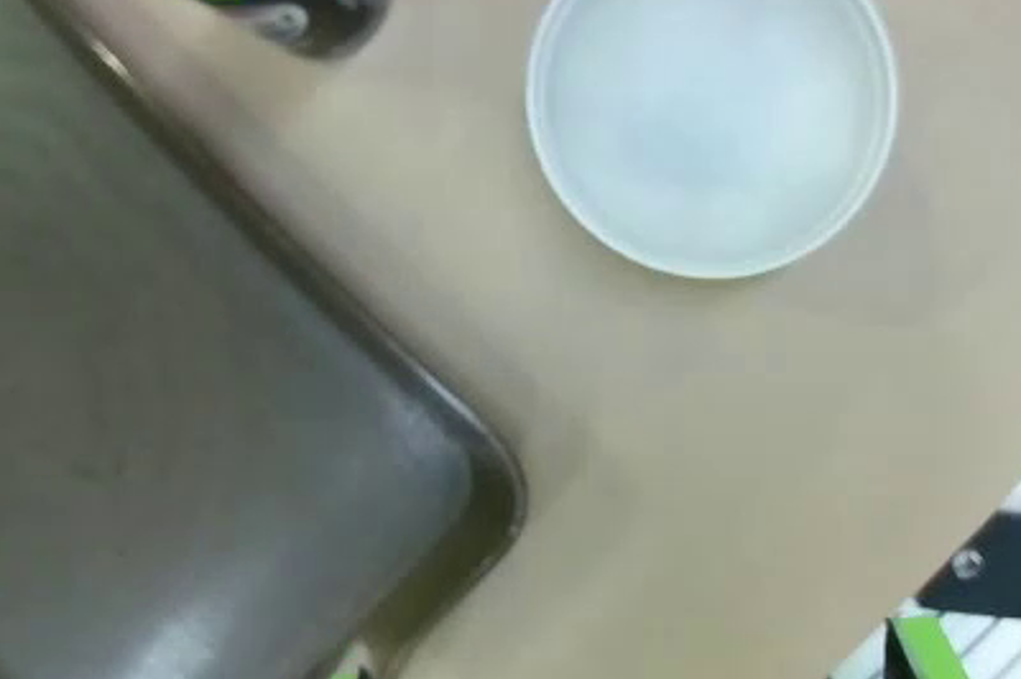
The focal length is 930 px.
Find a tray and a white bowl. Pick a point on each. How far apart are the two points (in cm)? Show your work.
Tray: pixel (123, 468), depth ≈ 30.4 cm
White bowl: pixel (713, 72), depth ≈ 29.0 cm
Gap across the image ≈ 24.7 cm
Depth gap = 30.4 − 29.0 = 1.4 cm
Distance = √(gap across the image² + depth gap²) = √(24.7² + 1.4²) = 24.7 cm
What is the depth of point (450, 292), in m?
0.32
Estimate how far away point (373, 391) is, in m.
0.30
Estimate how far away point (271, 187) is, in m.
0.31
